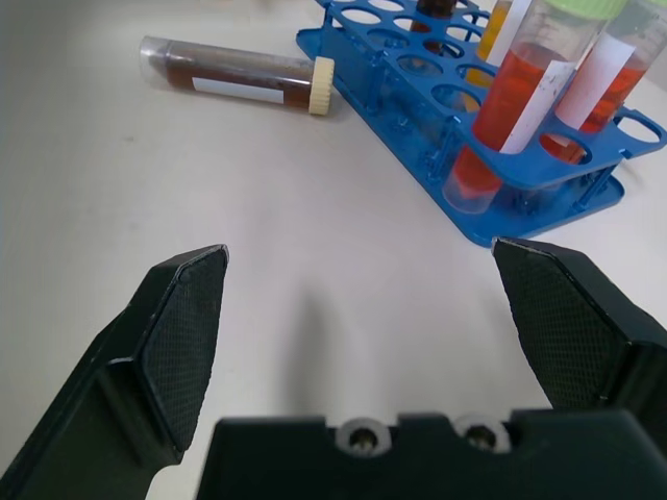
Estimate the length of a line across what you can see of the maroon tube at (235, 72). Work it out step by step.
True span ≈ 2.7 cm
Edge pixels: (232, 97), (238, 50)
Apparent span = √((238 - 232)² + (97 - 50)²) = 47 px
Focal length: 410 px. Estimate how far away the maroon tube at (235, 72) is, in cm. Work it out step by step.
Depth = focal length × true span / apparent span = 410 × 2.7 / 47 = 23.6 cm
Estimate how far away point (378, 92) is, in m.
0.26
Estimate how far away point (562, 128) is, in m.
0.22
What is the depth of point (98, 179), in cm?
19.4
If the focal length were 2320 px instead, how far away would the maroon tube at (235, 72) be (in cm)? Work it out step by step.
Depth = focal length × true span / apparent span = 2320 × 2.7 / 47 = 133.3 cm
